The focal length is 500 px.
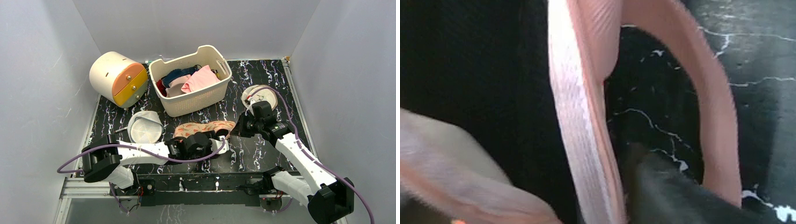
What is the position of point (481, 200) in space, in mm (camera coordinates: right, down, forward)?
(-25, 19, 105)

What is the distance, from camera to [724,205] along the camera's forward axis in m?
0.098

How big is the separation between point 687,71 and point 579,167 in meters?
0.091

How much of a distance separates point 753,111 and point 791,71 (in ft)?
0.067

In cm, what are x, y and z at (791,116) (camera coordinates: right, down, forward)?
(7.2, 0.1, 19.6)

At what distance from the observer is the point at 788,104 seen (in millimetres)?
197

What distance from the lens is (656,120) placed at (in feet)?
0.705

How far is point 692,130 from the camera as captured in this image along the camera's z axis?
8.25 inches

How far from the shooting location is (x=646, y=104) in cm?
21.6

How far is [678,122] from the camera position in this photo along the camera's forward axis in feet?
0.693

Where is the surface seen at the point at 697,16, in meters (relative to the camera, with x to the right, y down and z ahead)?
(0.040, -0.039, 0.208)

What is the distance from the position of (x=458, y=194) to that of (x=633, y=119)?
126mm

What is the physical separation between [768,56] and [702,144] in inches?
1.64

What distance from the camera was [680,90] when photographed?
0.692 feet

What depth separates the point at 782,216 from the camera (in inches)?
7.78

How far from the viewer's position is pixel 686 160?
21.0 cm

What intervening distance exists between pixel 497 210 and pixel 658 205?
3.4 cm
